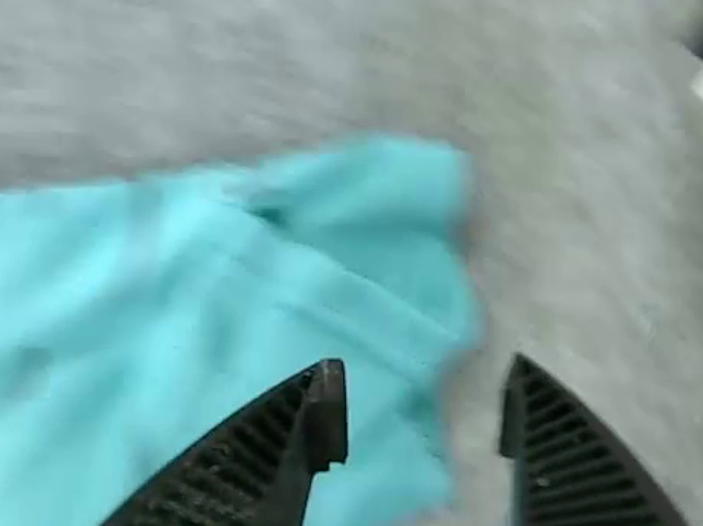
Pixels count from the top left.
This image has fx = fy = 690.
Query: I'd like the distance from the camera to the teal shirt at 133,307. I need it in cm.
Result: 21.3 centimeters
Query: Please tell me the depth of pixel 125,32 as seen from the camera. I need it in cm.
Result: 22.0 centimeters
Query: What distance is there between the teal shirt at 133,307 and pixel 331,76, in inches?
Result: 3.9 inches
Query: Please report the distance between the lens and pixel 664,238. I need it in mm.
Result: 267 millimeters
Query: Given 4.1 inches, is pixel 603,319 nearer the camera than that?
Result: no
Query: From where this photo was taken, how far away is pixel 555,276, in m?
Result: 0.253 meters
